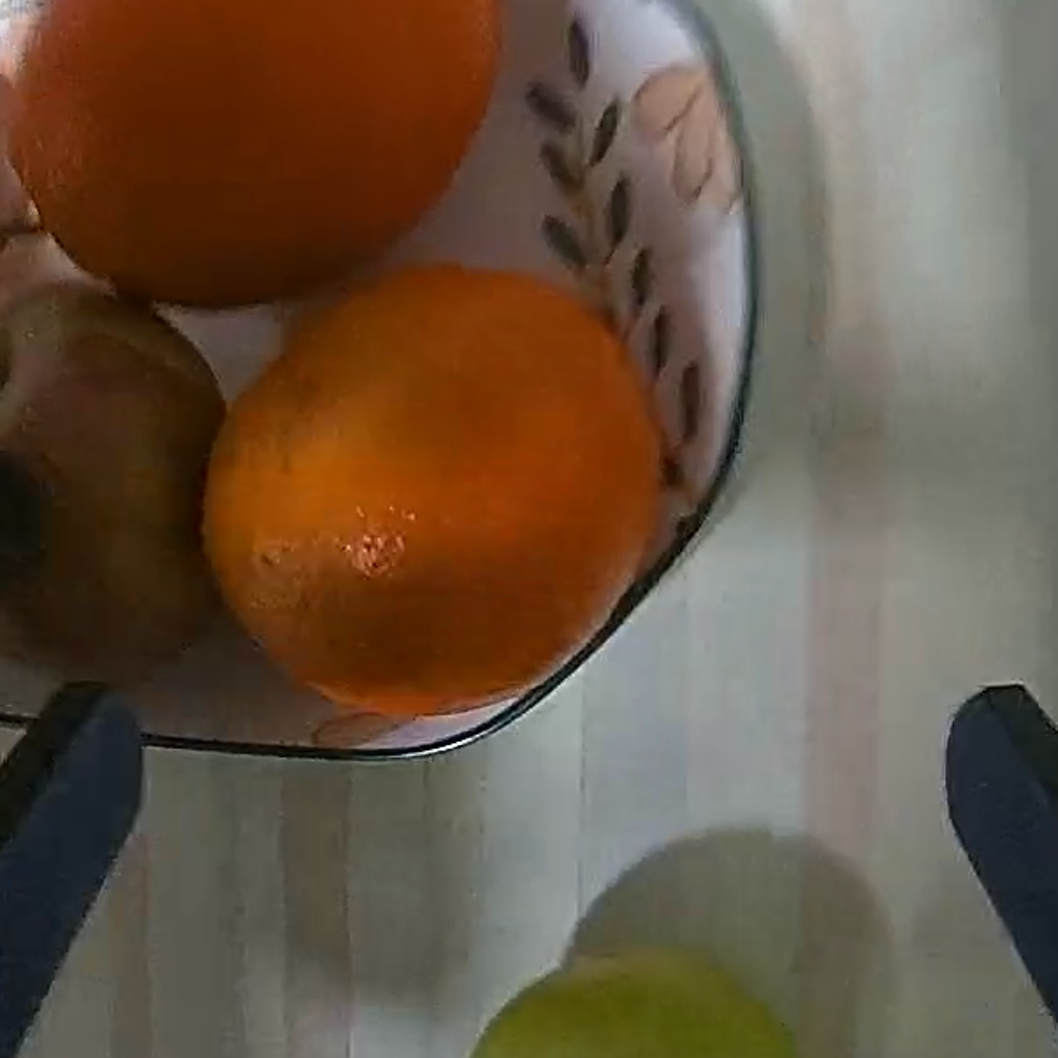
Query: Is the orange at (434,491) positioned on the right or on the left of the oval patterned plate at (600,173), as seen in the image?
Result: left
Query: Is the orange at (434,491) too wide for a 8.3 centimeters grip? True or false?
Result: false
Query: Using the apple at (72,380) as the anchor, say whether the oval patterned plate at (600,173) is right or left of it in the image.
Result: right
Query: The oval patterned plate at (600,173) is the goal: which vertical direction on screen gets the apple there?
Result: up
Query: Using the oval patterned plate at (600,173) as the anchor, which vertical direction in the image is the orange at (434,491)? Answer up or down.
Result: down
